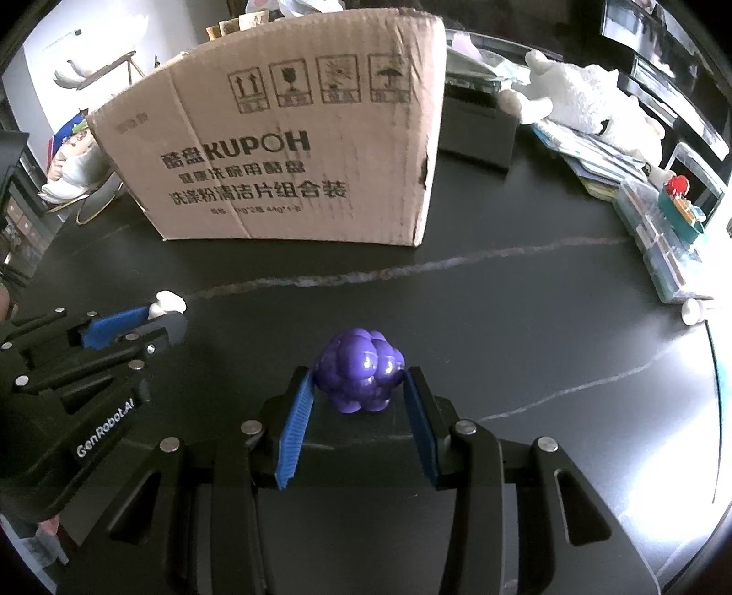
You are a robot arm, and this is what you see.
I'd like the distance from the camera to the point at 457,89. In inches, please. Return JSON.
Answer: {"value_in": 10.8}
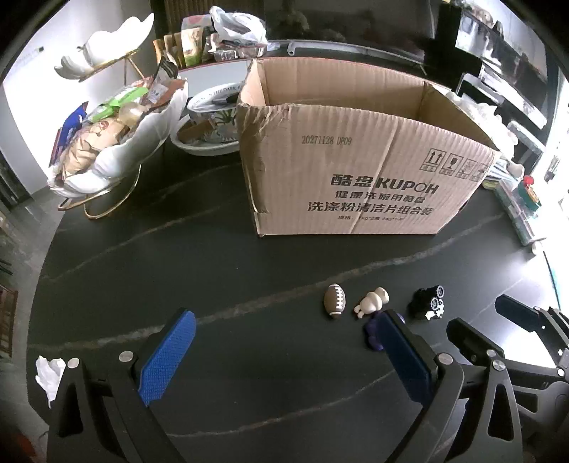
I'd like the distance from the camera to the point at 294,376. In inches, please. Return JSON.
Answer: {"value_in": 6.7}
